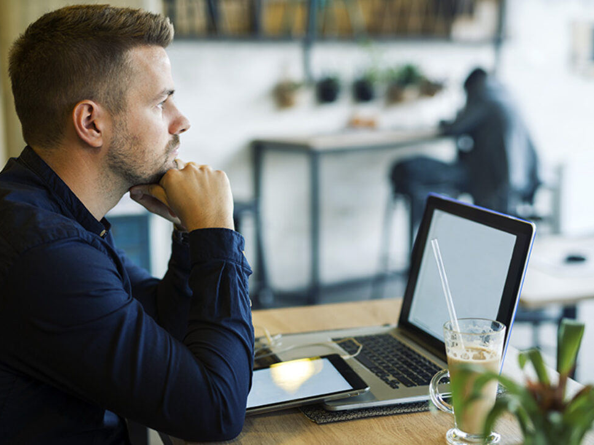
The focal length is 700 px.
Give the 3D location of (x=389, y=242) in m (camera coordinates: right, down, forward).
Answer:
(0.67, 0.14, 5.10)

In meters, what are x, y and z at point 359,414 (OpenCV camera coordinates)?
(0.09, 0.29, 1.06)

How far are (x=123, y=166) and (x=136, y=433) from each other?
0.76 meters

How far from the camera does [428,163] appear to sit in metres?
4.29

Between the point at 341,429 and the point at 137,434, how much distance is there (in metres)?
0.82

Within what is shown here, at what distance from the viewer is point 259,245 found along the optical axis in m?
4.26

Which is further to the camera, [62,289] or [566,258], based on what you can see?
[566,258]

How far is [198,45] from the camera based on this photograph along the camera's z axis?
13.6 ft

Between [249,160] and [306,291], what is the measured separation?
976 millimetres

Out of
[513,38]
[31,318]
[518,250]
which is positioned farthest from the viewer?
[513,38]

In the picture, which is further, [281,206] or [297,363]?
[281,206]

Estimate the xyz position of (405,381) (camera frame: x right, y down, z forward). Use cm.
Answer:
(18, 26, 115)

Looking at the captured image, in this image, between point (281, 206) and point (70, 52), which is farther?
point (281, 206)

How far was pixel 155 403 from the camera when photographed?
95 cm

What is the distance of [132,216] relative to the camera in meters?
3.16

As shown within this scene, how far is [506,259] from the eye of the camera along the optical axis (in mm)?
1151

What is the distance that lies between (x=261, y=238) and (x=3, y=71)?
1695 mm

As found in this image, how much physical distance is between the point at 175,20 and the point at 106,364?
3614mm

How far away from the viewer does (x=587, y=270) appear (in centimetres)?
223

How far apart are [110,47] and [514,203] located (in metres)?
3.60

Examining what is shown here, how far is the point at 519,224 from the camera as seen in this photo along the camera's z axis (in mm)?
1128

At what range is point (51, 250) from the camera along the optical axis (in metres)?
0.96

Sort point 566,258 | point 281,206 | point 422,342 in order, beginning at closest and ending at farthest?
point 422,342
point 566,258
point 281,206
